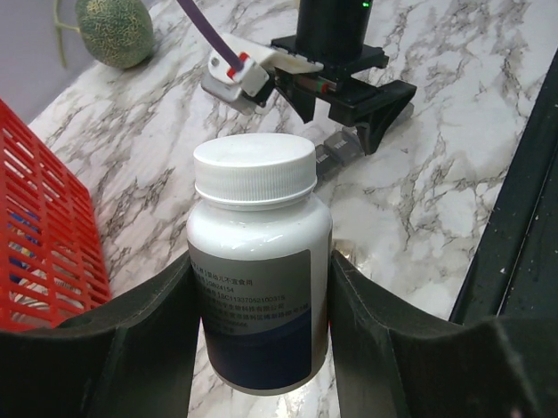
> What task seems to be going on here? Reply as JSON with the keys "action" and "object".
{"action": "picking up or placing", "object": "white bottle"}
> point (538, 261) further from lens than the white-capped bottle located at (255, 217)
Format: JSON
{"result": true}
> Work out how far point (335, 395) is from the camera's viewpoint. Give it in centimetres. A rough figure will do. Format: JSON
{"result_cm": 31}
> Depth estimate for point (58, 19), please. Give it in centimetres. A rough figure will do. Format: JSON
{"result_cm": 59}
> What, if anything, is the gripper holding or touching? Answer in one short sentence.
The gripper is holding a white bottle with a white screw cap.
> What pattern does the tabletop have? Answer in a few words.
White marble with grey veins
